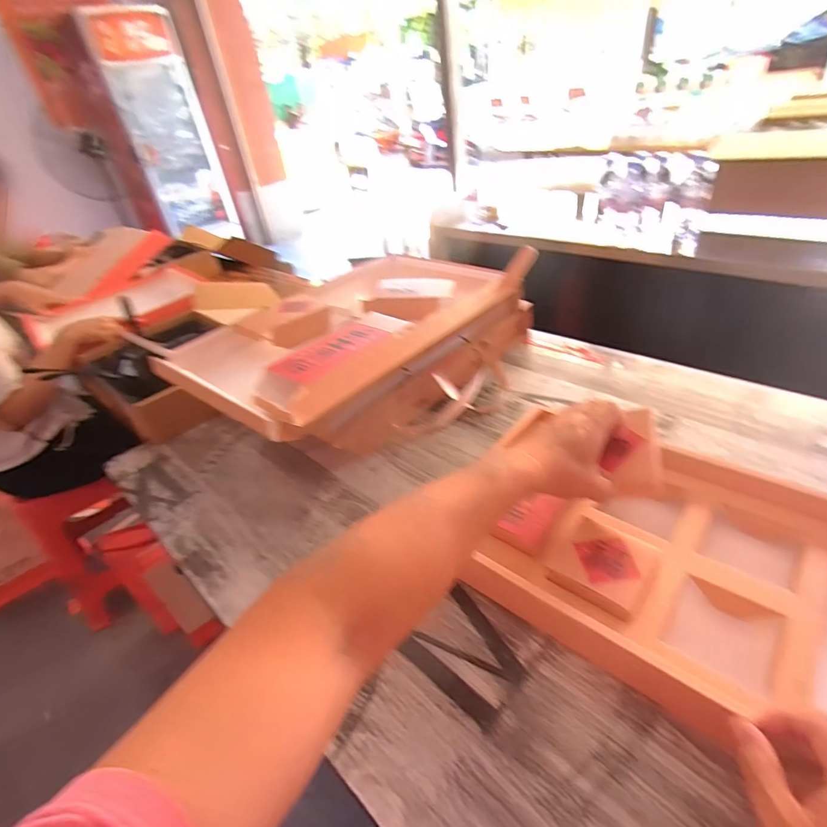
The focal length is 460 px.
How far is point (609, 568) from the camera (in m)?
0.462
